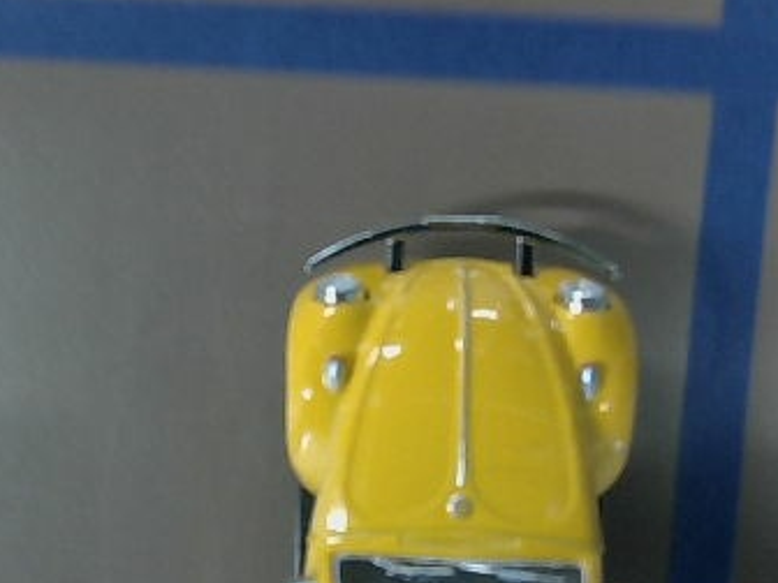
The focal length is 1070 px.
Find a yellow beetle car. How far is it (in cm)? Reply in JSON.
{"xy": [459, 387], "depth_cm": 13.7}
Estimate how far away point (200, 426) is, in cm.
17.4
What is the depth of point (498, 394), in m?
0.137
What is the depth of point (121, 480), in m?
0.175
